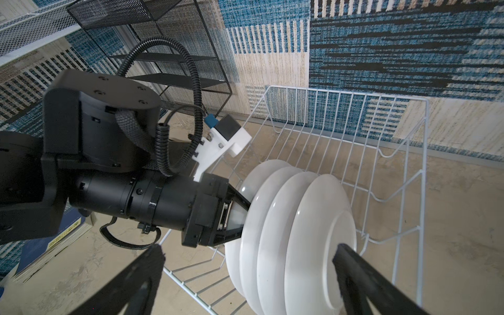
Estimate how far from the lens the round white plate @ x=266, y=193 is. approx. 0.22 metres
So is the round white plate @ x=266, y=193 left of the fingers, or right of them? right
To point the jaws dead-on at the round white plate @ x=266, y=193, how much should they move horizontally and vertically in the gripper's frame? 0.02 metres to the right, 0.05 metres down
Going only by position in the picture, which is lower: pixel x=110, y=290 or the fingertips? pixel x=110, y=290
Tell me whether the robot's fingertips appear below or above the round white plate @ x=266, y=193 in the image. below
